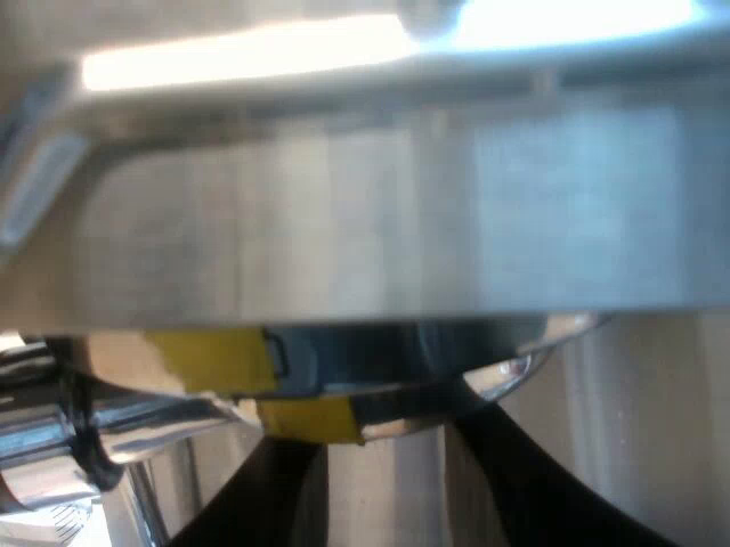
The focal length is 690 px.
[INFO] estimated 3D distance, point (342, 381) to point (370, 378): 0.003 m
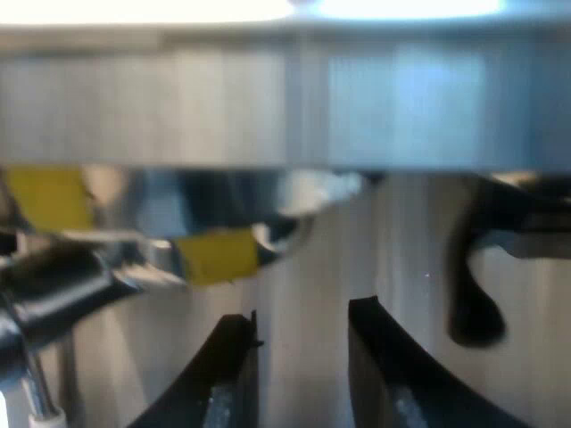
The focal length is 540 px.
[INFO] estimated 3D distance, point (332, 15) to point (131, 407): 0.201 m
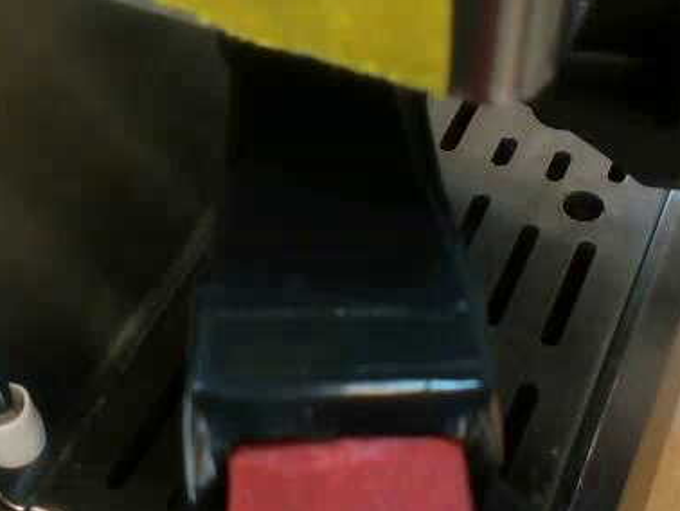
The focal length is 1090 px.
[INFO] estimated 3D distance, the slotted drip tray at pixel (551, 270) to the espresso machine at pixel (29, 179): 0.139 m
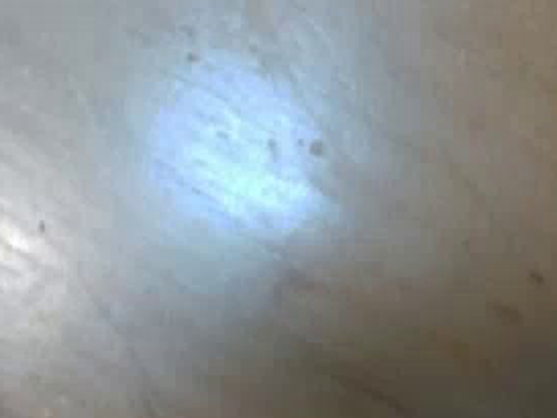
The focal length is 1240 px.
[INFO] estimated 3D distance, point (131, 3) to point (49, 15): 0.011 m
